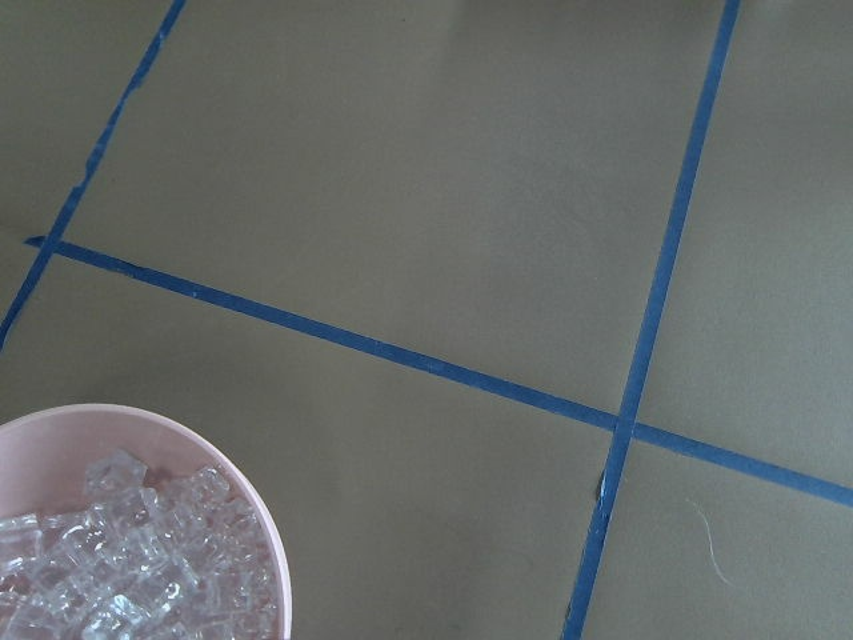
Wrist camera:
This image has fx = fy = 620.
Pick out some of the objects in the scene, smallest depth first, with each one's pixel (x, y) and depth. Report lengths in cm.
1. pink bowl: [45, 455], 32.3 cm
2. clear plastic cube: [119, 471], 34.2 cm

